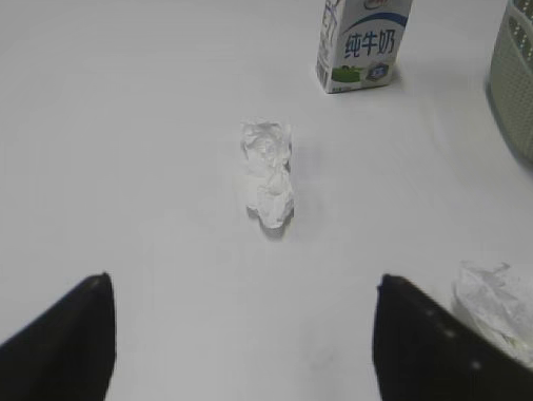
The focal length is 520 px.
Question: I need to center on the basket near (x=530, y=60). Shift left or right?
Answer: Right

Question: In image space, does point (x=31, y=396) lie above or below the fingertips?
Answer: Below

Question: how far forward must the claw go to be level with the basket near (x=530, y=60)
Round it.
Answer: About 0.32 meters

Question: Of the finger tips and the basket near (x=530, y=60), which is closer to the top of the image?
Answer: The basket near (x=530, y=60)

